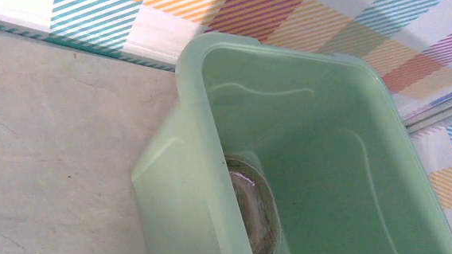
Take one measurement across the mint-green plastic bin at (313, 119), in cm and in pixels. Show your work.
Physical span ≈ 28.6 cm
Opposite edges: (145, 231), (421, 166)
Span in the image = √((421 − 145)² + (231 − 166)²) = 284 px
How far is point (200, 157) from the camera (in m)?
0.18
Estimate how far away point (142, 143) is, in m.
0.38
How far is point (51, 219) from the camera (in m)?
0.30
